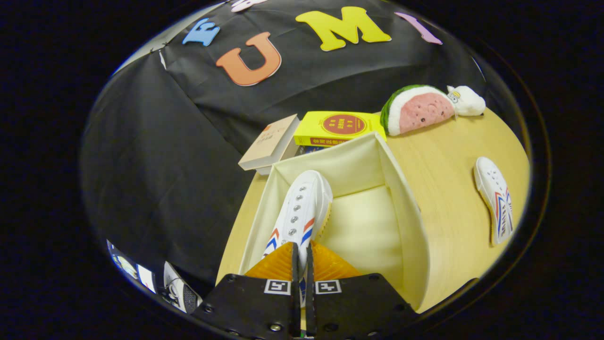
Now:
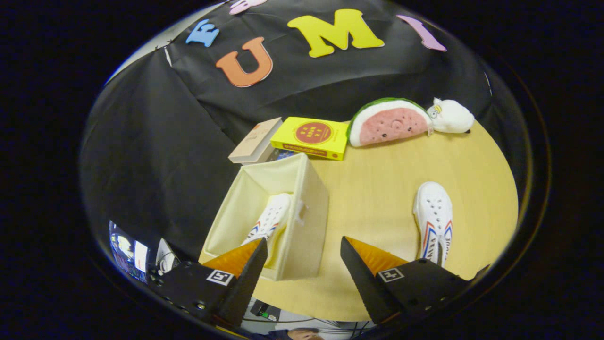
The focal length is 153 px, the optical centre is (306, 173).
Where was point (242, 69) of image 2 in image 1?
[247, 66]
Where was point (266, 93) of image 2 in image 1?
[275, 90]
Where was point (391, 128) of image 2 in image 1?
[428, 112]
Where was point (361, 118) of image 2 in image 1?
[397, 104]
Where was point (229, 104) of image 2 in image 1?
[231, 106]
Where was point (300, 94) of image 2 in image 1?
[314, 89]
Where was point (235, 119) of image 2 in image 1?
[237, 124]
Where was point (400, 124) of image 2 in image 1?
[434, 108]
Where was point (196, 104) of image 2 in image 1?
[193, 108]
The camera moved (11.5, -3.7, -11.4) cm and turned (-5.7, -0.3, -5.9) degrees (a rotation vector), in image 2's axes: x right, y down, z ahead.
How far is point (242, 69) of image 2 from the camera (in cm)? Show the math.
Match in image 1: (247, 66)
Lens distortion: too large to triangulate
Depth by eye ≈ 55.7 cm
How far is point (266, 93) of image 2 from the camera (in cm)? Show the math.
Match in image 1: (275, 90)
Lens distortion: too large to triangulate
Depth by eye ≈ 67.4 cm
